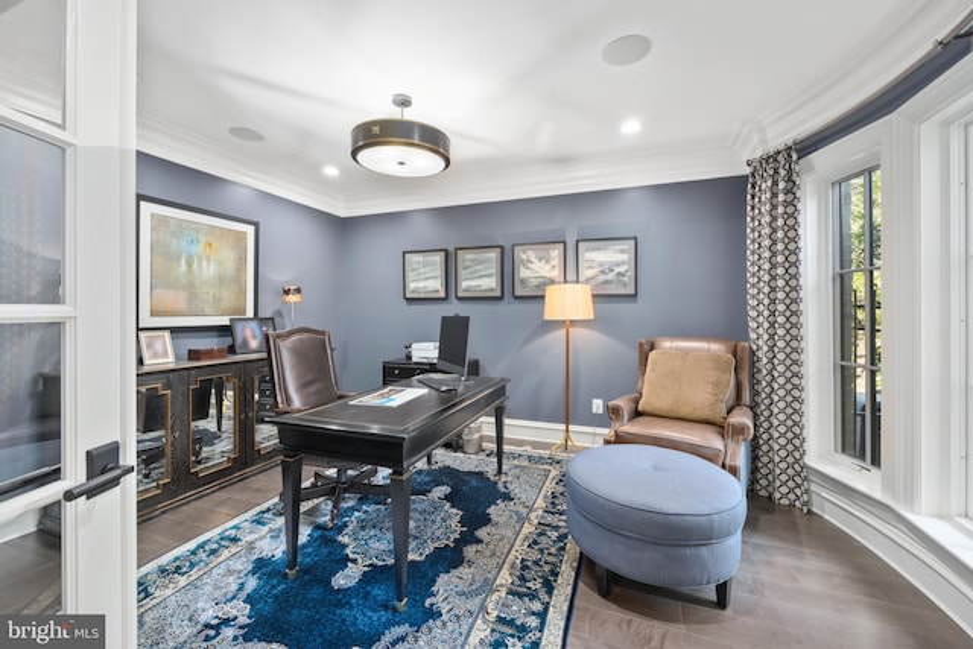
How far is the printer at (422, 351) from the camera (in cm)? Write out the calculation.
Edges: (406, 352), (438, 352)
Real span ≈ 31.9 cm
Span in pixels = 438 − 406 = 32 px
Focal length ≈ 400 px
Distance from the camera = focal length × real span / span in pixels = 400 × 31.9 / 32 = 398.8 cm
